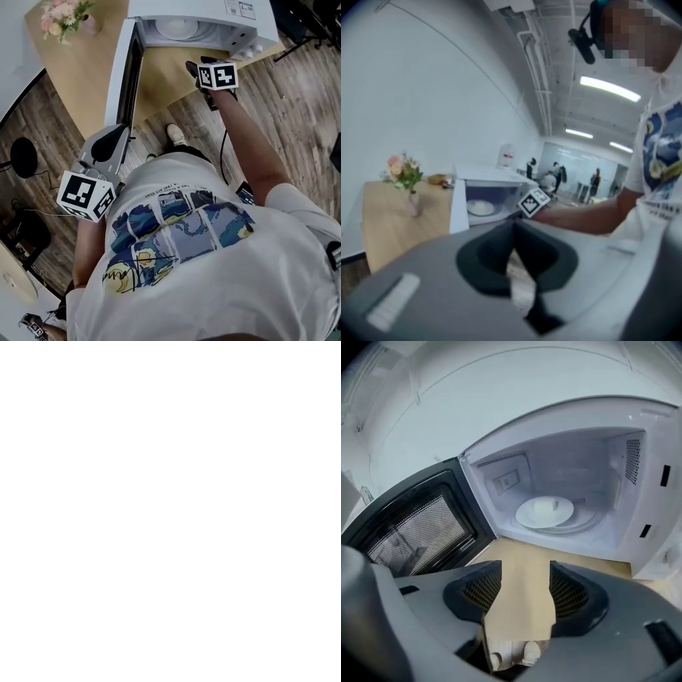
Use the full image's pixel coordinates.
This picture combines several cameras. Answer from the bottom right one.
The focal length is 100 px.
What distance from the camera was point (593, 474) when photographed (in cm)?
26.4

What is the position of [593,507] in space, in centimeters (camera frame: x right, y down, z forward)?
(21.9, -1.0, 22.0)

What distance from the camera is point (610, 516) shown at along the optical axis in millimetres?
166

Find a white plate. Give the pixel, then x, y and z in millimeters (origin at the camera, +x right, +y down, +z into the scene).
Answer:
(545, 510), at (87, -3, 246)

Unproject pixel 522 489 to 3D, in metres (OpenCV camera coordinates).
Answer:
(0.043, -0.089, 0.392)

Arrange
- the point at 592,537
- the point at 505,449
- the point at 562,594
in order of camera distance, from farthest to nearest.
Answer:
the point at 592,537
the point at 505,449
the point at 562,594

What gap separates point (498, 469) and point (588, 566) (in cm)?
32.4

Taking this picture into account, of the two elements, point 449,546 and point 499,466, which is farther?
point 499,466

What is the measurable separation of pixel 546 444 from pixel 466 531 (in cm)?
37.5

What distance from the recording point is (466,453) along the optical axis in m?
0.176

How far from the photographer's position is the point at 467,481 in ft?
0.709

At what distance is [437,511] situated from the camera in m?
0.194

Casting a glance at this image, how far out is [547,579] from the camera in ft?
0.538

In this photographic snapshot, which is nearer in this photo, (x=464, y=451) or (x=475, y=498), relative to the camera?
(x=464, y=451)

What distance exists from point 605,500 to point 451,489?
403 mm

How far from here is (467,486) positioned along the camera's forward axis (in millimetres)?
220

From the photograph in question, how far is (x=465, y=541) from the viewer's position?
0.800 feet

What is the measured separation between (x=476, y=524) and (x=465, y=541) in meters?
0.055
